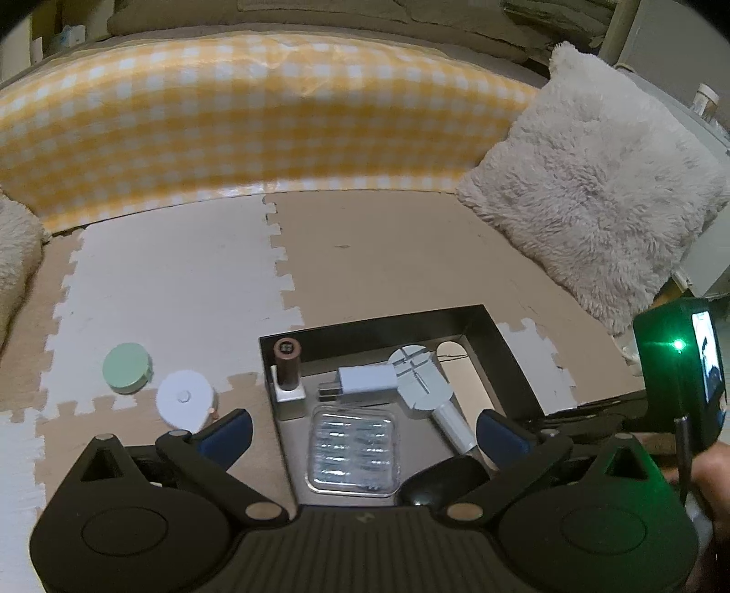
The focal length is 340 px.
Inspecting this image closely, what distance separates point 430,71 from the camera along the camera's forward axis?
1.138 ft

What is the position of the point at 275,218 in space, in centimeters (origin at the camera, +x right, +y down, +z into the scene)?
(-11.6, -15.1, 42.2)

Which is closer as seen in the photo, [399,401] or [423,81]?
[399,401]

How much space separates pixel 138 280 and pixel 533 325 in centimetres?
48.1

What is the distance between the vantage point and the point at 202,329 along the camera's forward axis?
1.012ft

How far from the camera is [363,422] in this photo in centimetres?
26.7

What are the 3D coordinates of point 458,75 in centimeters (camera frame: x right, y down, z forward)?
(13.1, -35.7, 36.1)

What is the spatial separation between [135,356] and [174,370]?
0.04 meters

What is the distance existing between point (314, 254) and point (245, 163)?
0.17 metres

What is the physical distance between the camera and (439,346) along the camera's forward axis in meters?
0.33

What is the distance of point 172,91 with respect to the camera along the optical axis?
260 millimetres

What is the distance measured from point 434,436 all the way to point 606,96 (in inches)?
20.39

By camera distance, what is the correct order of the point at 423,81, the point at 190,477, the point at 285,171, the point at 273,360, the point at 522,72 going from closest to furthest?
the point at 190,477
the point at 273,360
the point at 423,81
the point at 285,171
the point at 522,72

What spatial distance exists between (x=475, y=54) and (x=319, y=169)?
138.1cm

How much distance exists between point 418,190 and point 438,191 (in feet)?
0.13

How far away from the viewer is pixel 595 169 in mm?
345

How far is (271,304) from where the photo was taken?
341mm

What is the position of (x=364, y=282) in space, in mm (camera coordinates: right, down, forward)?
(1, -57, 382)

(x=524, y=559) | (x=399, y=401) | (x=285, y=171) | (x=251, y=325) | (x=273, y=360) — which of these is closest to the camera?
(x=524, y=559)

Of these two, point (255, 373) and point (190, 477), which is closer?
point (190, 477)

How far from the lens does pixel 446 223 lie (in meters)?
0.49

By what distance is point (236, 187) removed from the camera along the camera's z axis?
0.43 m

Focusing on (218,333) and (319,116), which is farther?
(319,116)
